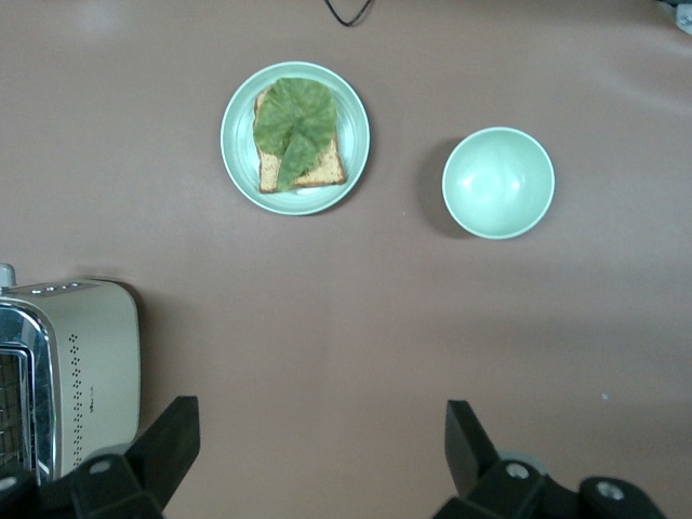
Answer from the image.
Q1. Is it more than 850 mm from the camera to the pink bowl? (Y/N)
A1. Not in the image

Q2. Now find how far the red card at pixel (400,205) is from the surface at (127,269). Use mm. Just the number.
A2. No red card in this image

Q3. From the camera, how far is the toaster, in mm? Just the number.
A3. 459

